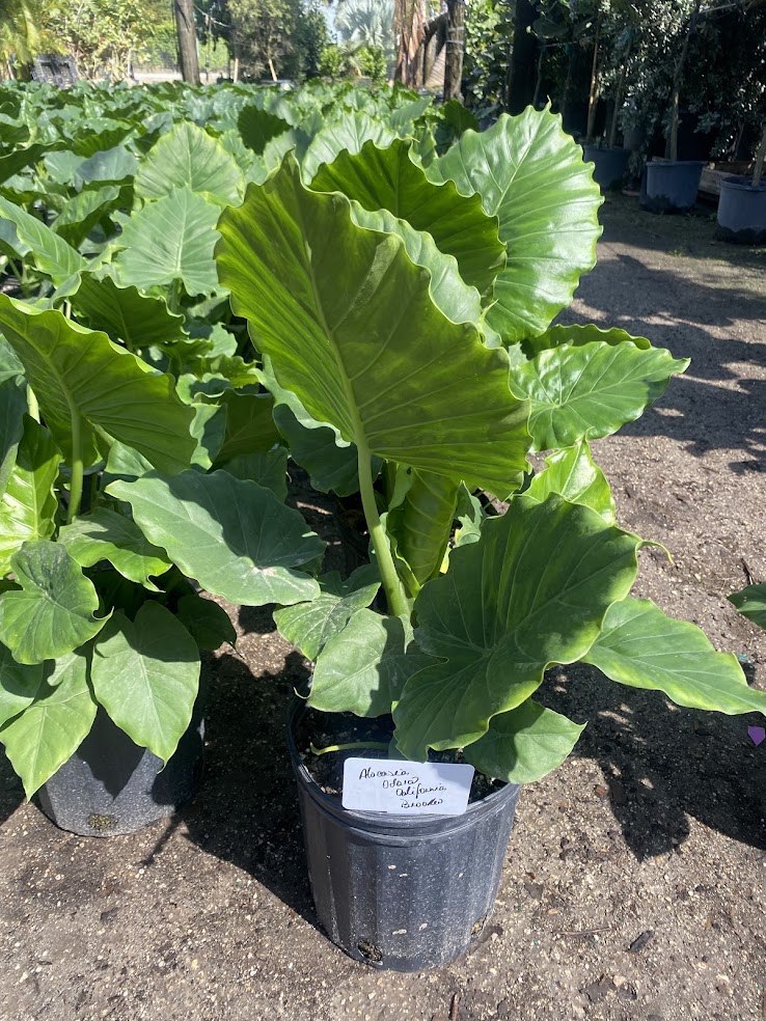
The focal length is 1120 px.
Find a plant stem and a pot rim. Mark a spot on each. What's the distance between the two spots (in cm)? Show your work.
Plant stem: at (380, 536), depth ≈ 140.2 cm
Pot rim: at (380, 816), depth ≈ 142.6 cm
Gap in the image plane ≈ 35.7 cm
Depth gap = 142.6 - 140.2 = 2.4 cm
Straight-line distance = sqrt(gap in the image plane^2 + depth gap^2) = sqrt(35.7^2 + 2.4^2) = 35.8 cm
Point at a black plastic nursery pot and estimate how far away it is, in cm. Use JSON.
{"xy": [402, 874], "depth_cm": 149.1}
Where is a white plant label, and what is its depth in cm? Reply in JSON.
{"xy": [406, 787], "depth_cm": 139.0}
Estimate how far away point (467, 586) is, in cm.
134.4
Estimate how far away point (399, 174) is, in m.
1.31
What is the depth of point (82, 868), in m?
1.77
